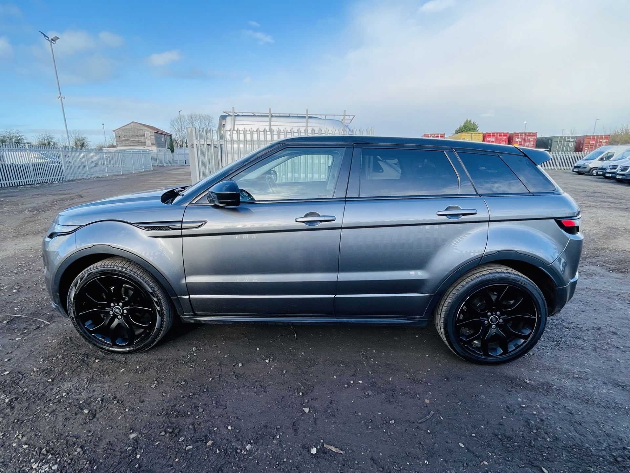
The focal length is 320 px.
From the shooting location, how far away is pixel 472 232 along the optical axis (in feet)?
8.14

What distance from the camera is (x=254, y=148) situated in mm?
8977

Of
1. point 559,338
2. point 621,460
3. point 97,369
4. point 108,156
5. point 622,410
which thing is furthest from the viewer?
point 108,156

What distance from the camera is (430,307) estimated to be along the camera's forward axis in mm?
2600

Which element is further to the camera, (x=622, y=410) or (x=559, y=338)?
(x=559, y=338)

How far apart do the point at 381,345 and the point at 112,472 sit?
2.11m

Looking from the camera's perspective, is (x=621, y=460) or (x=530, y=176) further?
(x=530, y=176)

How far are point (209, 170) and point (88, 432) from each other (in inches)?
326

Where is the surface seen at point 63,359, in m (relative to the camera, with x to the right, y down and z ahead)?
(-2.11, 1.03, 2.67)

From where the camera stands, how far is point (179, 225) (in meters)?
2.49

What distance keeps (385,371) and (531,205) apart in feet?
5.79

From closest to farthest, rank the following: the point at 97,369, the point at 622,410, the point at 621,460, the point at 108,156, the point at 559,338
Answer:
the point at 621,460 → the point at 622,410 → the point at 97,369 → the point at 559,338 → the point at 108,156

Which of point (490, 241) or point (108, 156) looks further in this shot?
point (108, 156)

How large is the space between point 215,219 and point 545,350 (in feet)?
10.2

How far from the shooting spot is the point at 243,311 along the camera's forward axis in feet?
8.71

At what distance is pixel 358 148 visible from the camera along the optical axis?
8.73 ft

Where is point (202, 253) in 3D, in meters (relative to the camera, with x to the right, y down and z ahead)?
(-0.89, 0.13, 2.50)

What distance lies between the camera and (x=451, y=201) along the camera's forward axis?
8.27 feet

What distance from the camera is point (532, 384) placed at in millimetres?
2436

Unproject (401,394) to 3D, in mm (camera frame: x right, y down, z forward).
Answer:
(633, 1157, 2338)

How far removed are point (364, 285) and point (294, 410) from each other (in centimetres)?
103

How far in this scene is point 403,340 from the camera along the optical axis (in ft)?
9.92

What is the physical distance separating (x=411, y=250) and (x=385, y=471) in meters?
1.44
